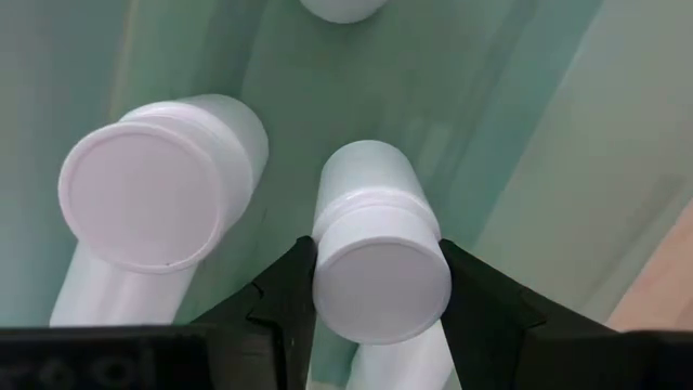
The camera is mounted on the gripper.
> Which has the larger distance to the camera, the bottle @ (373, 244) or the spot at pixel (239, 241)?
the spot at pixel (239, 241)
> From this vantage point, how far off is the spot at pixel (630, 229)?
approx. 0.179 m
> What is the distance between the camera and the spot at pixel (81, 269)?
approx. 0.117 m
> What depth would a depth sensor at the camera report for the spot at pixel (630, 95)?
approx. 0.158 m
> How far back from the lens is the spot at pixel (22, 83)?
approx. 0.132 m
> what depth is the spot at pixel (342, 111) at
approx. 0.148 m
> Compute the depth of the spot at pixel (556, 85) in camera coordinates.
approx. 0.154 m
